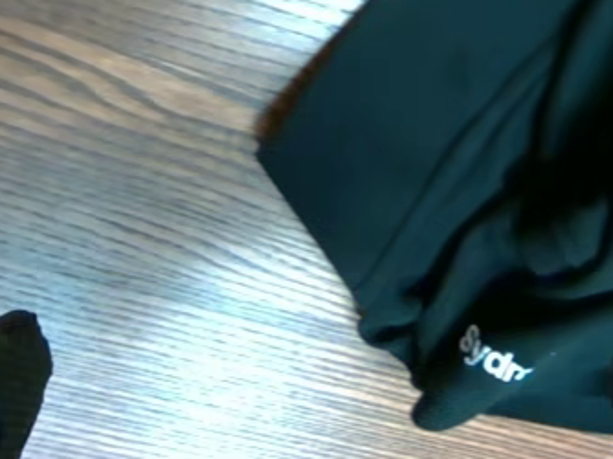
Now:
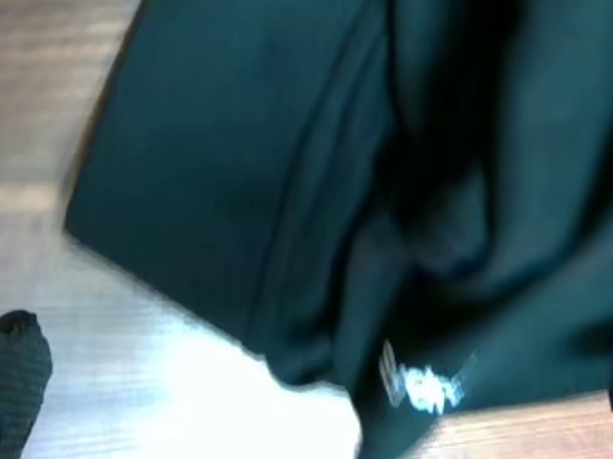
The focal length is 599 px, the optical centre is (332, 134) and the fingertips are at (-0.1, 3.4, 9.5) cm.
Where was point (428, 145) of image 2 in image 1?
[556, 172]
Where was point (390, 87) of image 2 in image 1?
[536, 118]
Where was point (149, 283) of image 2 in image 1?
[299, 216]
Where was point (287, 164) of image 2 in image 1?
[441, 153]
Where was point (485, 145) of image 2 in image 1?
out of view
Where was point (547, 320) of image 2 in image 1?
[611, 345]
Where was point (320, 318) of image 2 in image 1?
[418, 290]
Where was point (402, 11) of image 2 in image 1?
[571, 61]
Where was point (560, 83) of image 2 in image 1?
out of view
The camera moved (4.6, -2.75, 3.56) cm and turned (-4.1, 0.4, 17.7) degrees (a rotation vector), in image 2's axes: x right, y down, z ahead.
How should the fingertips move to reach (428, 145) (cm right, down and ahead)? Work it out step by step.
In image 1: (556, 172)
Lens distortion: small
With the camera's turn undone = (556, 172) rotated by (4.1, -0.4, -17.7) degrees = (546, 61)
Disparity in x = 546 - 428 = 118 px
Pixels from centre = 546 - 332 = 214 px
Depth = (focal length * move right - pixels from centre * move ahead) / disparity = (599 * 4.6 - 214 * 3.56) / 118 = (2755.4 - 761.84) / 118 = 1993.56 / 118 = 16.9 cm
Right of the camera = (x - centre x) * depth / focal length = (428 - 332) * 16.9 / 599 = 2.7 cm
Down from the camera = (y - centre y) * depth / focal length = (145 - 134) * 16.9 / 599 = 0.3 cm
Offset = (right, down, depth) - fingertips = (2.7, 0.3, 16.9) - (-0.1, 3.4, 9.5) = (2.8, -3.1, 7.4) cm
Is that point where the fingertips would close? no
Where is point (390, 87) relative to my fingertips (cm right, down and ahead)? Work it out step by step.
In image 1: (536, 118)
Lens distortion: small
With the camera's turn undone = (536, 118) rotated by (4.1, -0.4, -17.7) degrees = (512, 15)
Disparity in x = 512 - 390 = 122 px
Pixels from centre = 512 - 332 = 180 px
Depth = (focal length * move right - pixels from centre * move ahead) / disparity = (599 * 4.6 - 180 * 3.56) / 122 = (2755.4 - 640.8) / 122 = 2114.6 / 122 = 17.3 cm
Right of the camera = (x - centre x) * depth / focal length = (390 - 332) * 17.3 / 599 = 1.7 cm
Down from the camera = (y - centre y) * depth / focal length = (87 - 134) * 17.3 / 599 = -1.4 cm
Offset = (right, down, depth) - fingertips = (1.7, -1.4, 17.3) - (-0.1, 3.4, 9.5) = (1.8, -4.8, 7.8) cm
Is that point where the fingertips would close? no
